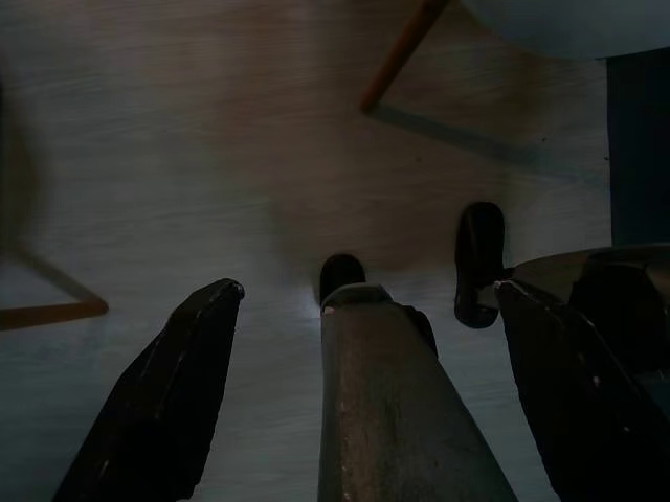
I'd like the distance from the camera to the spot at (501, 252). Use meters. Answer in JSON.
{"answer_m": 0.647}
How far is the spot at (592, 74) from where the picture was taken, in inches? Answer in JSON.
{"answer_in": 26.3}
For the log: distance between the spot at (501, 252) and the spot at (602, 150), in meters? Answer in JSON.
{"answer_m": 0.234}
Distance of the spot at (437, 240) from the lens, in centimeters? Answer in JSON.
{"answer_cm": 65.0}
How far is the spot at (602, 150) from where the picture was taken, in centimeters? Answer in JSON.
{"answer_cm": 66.6}
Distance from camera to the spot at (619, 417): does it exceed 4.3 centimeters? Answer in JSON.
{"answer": true}
